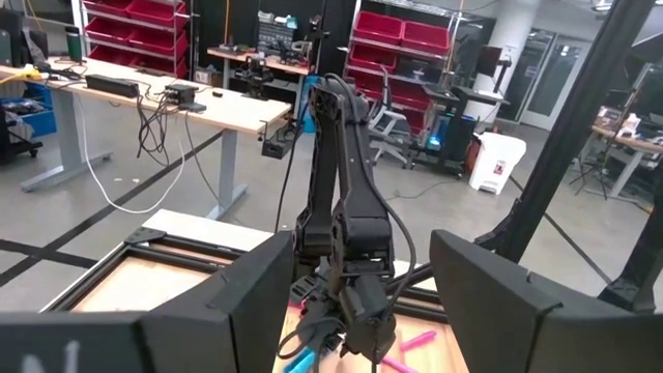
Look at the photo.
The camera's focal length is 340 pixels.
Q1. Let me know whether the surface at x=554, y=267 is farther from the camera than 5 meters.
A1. no

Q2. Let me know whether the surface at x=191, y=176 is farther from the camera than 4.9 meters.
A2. no

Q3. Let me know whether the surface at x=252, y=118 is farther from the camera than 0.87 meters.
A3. yes

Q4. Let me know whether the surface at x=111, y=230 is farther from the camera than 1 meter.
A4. yes

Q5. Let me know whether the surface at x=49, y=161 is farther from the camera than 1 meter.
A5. yes

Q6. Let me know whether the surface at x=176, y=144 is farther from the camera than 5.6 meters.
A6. no

